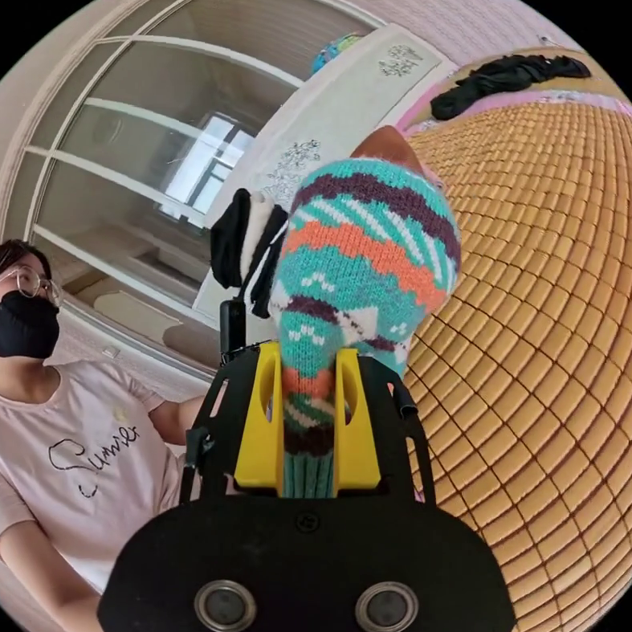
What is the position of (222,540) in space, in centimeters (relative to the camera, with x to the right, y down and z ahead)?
(-2.1, 5.0, 3.2)

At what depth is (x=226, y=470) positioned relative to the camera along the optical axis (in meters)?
0.054

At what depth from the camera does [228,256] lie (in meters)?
0.525

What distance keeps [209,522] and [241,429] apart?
3.4cm

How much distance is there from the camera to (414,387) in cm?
24.2

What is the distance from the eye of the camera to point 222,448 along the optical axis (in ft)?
0.198

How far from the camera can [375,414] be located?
0.246ft

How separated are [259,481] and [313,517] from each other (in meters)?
0.020

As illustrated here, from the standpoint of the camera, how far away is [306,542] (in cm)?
3.4

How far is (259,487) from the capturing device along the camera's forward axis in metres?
0.051

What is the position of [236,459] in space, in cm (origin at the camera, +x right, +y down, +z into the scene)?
(-2.4, 4.4, 5.8)

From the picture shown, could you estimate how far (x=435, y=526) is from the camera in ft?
0.115

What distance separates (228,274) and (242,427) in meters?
0.544

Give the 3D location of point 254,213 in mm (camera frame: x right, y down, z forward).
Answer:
(-145, -254, 515)

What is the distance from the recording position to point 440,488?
0.495 ft
